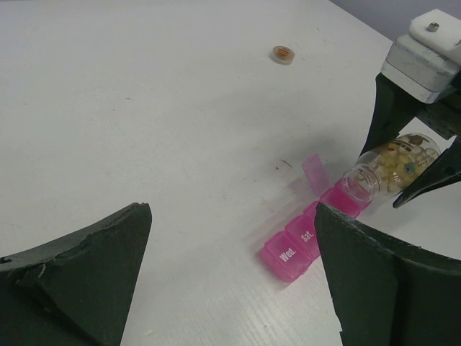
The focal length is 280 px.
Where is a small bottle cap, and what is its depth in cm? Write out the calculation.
Position in the image: (282, 54)
Endpoints: (272, 51), (293, 58)
Size in pixels = √((293 - 272)² + (58 - 51)²) = 22 px
Physical size ≈ 3.7 cm
Depth = focal length × physical size / size in pixels = 280 × 3.7 / 22 = 47.1 cm
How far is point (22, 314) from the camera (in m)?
0.062
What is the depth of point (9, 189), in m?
0.258
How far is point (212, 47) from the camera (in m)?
0.475
